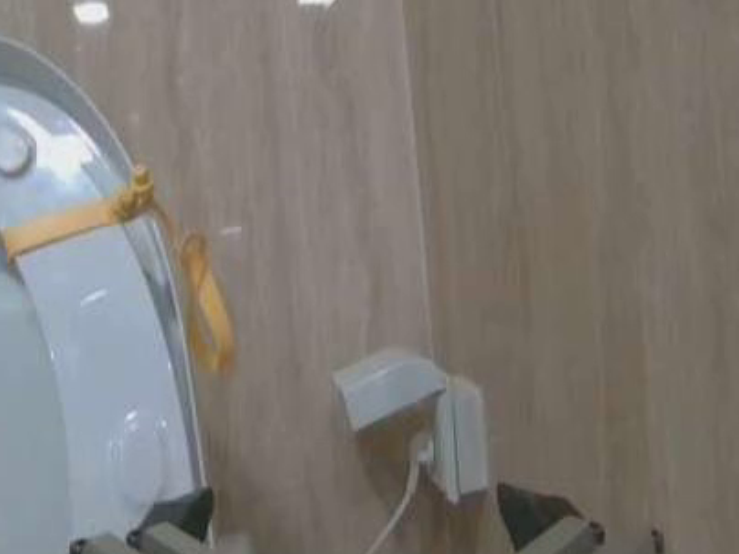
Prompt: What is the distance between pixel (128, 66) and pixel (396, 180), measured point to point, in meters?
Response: 0.36

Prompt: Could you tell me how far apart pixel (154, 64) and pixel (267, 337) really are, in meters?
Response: 0.30

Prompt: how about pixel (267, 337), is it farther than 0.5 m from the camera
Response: yes

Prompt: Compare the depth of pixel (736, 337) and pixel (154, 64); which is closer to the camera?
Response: pixel (736, 337)

